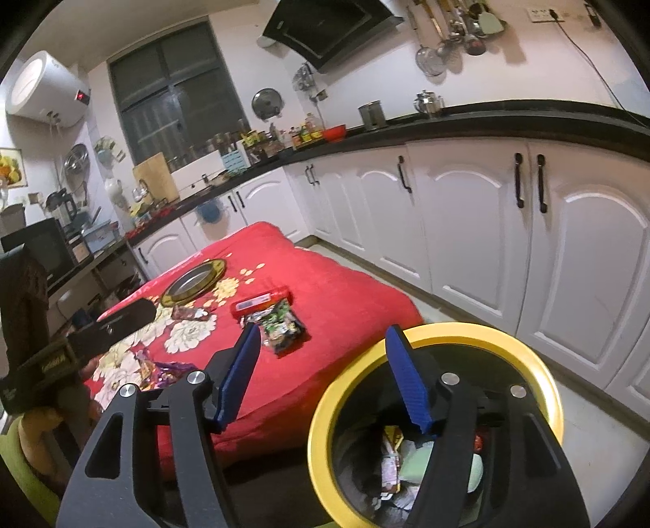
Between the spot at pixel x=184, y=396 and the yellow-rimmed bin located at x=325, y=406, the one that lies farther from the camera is the yellow-rimmed bin located at x=325, y=406.
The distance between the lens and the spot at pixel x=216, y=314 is 16.1 in.
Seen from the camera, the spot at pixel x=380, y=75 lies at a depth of 44.4 in.
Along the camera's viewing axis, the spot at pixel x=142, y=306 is 5.2 in out.
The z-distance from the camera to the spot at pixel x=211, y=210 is 61.2 in.
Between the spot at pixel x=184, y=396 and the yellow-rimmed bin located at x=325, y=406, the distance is 8.3 in.
